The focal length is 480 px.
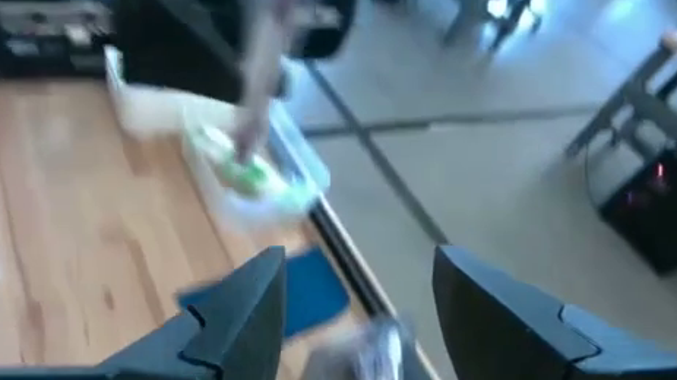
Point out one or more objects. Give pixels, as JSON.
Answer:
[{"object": "loose clear wrapper", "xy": [370, 367]}]

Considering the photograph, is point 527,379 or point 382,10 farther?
point 382,10

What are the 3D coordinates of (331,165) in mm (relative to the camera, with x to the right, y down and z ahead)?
(-33, -105, 2073)

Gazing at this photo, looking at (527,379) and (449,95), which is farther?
(449,95)

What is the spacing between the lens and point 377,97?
8.569 feet

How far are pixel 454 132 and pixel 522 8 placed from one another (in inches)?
60.69

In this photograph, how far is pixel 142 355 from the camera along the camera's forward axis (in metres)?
0.059

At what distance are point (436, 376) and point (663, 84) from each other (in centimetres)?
291.1

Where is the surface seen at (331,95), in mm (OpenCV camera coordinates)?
(-39, -485, 2455)

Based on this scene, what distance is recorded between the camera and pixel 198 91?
205 millimetres

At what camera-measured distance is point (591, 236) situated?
242.9 centimetres

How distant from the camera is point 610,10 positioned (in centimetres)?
535.5

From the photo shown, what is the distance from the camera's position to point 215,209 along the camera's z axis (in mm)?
610

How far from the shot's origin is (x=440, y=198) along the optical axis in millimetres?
2205

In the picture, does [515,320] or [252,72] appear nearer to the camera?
[515,320]

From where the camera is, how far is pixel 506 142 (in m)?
2.780

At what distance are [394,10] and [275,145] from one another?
3111mm

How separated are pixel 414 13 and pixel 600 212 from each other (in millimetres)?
1960
